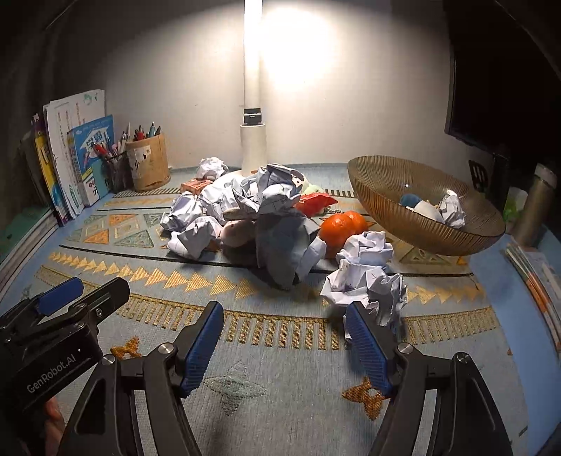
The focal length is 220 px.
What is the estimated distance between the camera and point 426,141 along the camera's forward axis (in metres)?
0.363

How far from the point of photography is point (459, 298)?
0.184 meters

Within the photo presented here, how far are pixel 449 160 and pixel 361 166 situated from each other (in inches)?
10.76

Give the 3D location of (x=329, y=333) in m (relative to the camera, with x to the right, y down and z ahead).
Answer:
(0.039, 0.069, 0.167)

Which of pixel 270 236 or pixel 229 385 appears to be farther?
pixel 270 236

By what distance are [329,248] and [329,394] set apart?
146 mm

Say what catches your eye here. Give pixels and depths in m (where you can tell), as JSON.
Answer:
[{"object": "red packet", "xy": [315, 203], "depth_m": 0.233}, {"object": "pink plush toy", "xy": [238, 233], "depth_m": 0.226}, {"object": "metal flask", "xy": [536, 207]}, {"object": "loose paper ball", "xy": [368, 291], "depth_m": 0.151}, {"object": "ribbed amber bowl", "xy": [385, 175], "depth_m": 0.367}]

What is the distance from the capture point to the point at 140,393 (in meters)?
0.112

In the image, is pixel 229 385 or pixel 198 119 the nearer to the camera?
pixel 229 385

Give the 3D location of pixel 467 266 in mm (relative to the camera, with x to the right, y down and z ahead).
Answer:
(261, 25, 223)

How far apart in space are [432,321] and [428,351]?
36 mm

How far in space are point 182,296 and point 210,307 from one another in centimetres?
11.0

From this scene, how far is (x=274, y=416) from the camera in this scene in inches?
4.46

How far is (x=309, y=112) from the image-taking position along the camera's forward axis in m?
0.371

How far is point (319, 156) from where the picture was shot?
427 mm

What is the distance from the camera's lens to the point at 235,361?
0.146m

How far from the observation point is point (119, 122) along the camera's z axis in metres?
0.377

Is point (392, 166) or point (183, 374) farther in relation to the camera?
point (392, 166)
